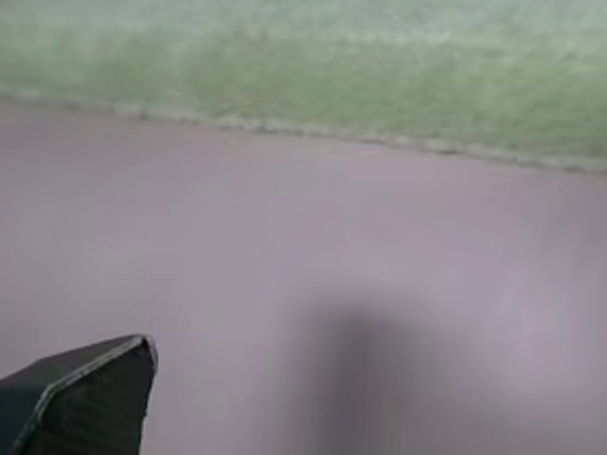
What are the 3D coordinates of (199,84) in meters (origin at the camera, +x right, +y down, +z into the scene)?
(-0.021, -0.029, 0.177)

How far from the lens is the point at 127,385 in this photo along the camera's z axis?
9.3 centimetres

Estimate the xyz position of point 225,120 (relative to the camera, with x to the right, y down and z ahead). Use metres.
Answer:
(-0.015, -0.021, 0.173)

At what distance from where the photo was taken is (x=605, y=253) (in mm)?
114

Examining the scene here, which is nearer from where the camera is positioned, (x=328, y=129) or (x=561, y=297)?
(x=561, y=297)

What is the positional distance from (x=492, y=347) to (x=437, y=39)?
0.056 meters

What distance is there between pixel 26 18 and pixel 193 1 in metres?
0.055

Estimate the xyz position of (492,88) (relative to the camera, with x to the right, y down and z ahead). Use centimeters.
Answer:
(3.0, -2.2, 13.5)

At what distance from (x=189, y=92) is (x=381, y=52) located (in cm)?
4.6

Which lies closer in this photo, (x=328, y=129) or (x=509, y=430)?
(x=509, y=430)

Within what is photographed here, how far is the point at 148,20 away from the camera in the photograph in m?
0.191

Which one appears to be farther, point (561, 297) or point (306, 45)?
point (306, 45)

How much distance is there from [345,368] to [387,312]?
11 mm

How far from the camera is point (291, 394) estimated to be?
0.415 ft

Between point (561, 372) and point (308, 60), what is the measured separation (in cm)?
7.8

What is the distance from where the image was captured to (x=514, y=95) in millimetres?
132

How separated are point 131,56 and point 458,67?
0.081m

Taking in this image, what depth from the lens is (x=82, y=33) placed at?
0.202 meters

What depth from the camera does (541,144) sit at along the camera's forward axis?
0.433 feet

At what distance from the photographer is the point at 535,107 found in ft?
0.426

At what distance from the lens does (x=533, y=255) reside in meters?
0.120
